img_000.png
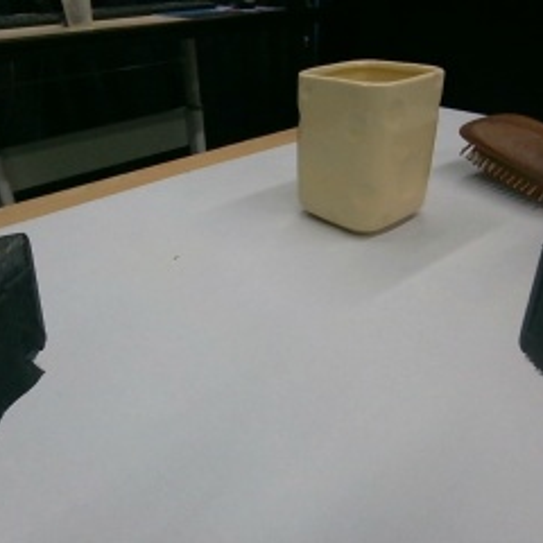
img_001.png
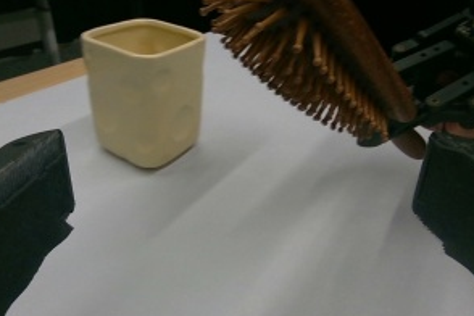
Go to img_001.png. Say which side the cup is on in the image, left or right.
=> left
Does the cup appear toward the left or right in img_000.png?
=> right
